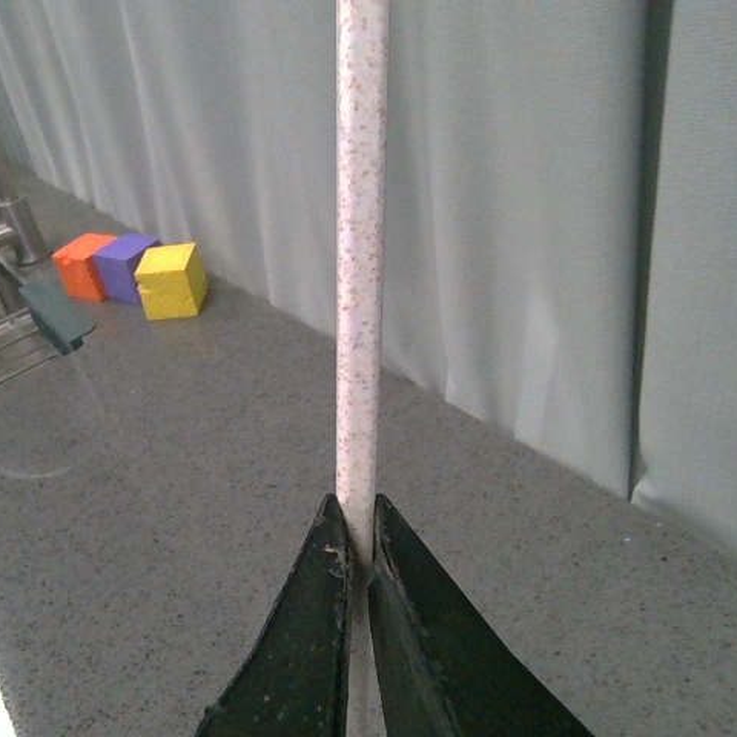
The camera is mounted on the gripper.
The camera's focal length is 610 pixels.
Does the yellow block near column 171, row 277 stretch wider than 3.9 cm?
Yes.

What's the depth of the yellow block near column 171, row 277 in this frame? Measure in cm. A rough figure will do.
Around 65 cm.

